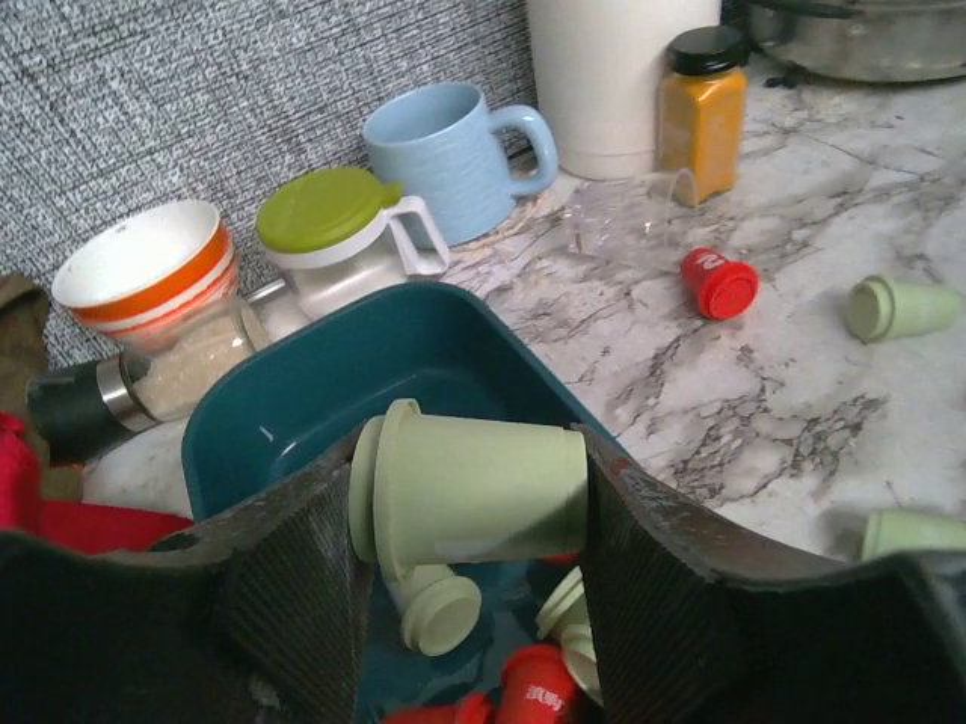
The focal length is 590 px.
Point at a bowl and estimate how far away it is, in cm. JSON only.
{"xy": [126, 297], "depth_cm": 35.3}
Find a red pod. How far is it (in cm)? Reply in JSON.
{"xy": [722, 282], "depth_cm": 33.0}
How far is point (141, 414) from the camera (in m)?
0.352
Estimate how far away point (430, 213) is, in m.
0.414
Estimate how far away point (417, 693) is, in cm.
24.3
